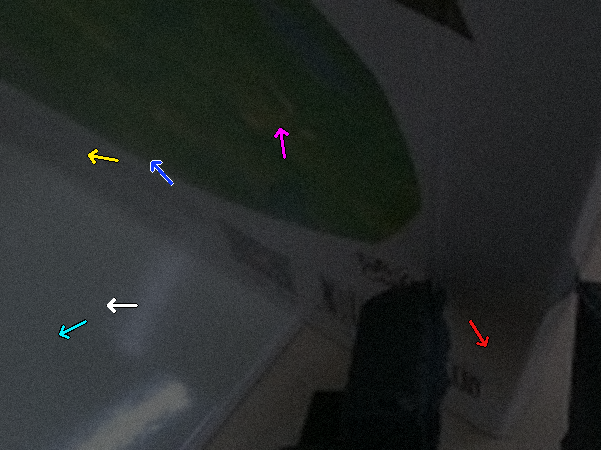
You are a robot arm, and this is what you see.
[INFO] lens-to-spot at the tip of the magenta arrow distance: 10.5 centimetres.
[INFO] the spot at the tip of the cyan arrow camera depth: 15.5 centimetres.
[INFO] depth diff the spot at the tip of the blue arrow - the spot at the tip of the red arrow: 4.3 centimetres.
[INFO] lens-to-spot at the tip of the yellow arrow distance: 15.4 centimetres.
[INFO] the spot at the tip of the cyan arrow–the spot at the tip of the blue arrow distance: 4.0 centimetres.
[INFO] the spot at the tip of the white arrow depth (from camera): 15.7 centimetres.
